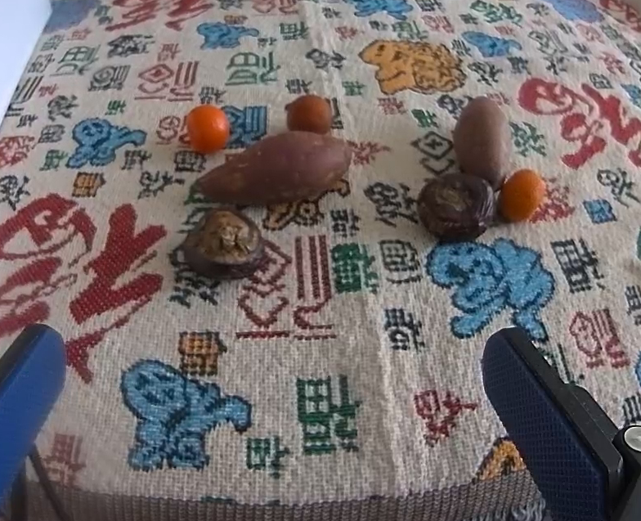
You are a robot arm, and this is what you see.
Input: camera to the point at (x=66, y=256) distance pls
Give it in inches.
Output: The point at (x=66, y=256) is at a depth of 10.6 inches.
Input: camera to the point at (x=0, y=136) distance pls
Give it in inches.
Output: The point at (x=0, y=136) is at a depth of 13.2 inches.
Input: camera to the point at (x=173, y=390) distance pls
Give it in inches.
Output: The point at (x=173, y=390) is at a depth of 8.9 inches.
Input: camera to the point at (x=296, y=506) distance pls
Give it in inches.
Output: The point at (x=296, y=506) is at a depth of 7.8 inches.
